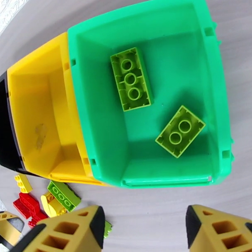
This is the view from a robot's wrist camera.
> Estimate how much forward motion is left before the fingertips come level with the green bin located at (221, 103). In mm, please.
49 mm
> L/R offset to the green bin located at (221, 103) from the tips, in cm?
4.8 cm to the right
